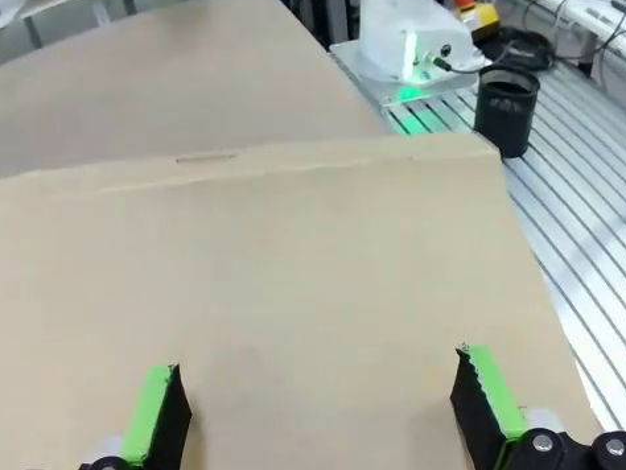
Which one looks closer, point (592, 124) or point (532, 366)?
point (532, 366)

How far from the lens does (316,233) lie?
6.90 inches

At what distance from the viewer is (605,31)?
64.5 cm

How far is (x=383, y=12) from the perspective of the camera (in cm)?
66.0

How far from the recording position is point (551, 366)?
147mm

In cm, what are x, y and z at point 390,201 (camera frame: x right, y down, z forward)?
(3.1, -1.3, 18.8)

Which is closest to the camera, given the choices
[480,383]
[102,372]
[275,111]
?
[480,383]

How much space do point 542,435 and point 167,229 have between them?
144mm

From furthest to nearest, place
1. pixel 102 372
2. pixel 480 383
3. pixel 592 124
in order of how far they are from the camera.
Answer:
1. pixel 592 124
2. pixel 102 372
3. pixel 480 383

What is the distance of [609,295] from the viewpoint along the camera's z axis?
0.436 meters

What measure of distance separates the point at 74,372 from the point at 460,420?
12.3 cm

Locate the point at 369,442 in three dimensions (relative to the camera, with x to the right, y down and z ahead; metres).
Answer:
(0.017, 0.062, 0.134)

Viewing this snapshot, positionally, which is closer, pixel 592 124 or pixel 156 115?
pixel 156 115

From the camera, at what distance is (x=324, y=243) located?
17.3 cm

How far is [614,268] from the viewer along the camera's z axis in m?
0.457

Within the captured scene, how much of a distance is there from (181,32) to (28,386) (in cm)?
60.6

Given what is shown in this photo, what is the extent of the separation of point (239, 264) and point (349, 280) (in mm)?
39

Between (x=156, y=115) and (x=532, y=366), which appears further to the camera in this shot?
(x=156, y=115)

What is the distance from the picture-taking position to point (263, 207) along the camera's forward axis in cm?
18.2

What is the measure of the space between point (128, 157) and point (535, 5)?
2.760ft

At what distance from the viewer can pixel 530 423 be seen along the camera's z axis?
9.5cm

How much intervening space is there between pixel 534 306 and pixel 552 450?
86 millimetres

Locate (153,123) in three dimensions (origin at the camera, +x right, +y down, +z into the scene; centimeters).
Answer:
(-16.1, -11.4, 45.9)
